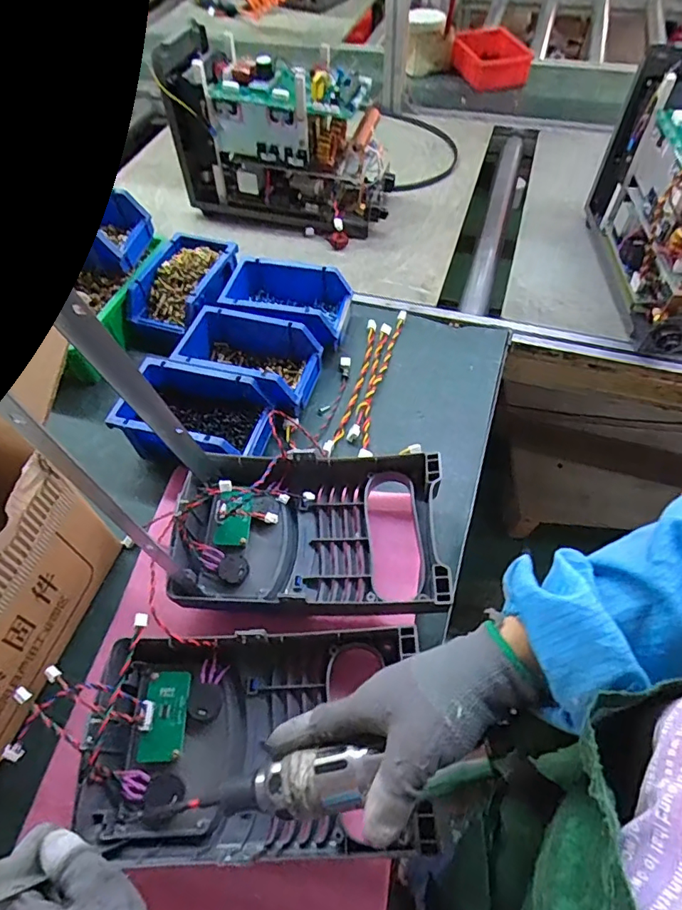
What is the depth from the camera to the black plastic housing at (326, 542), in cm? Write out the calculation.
Edge pixels: (167, 584), (452, 584)
Real size across the line of sight ~ 28.8 cm
Size in the image = 452 - 167 = 285 px
Focal length ~ 510 px
Depth = focal length * real size / size in the image = 510 * 28.8 / 285 = 51.5 cm
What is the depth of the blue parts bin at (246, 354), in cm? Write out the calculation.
Edge pixels: (193, 321), (317, 380)
Real size across the line of sight ~ 17.2 cm
Size in the image = sqrt((317 - 193)**2 + (380 - 321)**2) = 137 px
Depth = focal length * real size / size in the image = 510 * 17.2 / 137 = 64.0 cm
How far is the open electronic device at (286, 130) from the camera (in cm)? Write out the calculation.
Edge pixels: (164, 113), (373, 113)
Real size across the line of sight ~ 34.1 cm
Size in the image = 373 - 164 = 209 px
Depth = focal length * real size / size in the image = 510 * 34.1 / 209 = 83.2 cm
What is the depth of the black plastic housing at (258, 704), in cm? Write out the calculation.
Edge pixels: (74, 823), (428, 810)
Real size across the line of sight ~ 28.1 cm
Size in the image = sqrt((428 - 74)**2 + (823 - 810)**2) = 354 px
Depth = focal length * real size / size in the image = 510 * 28.1 / 354 = 40.5 cm
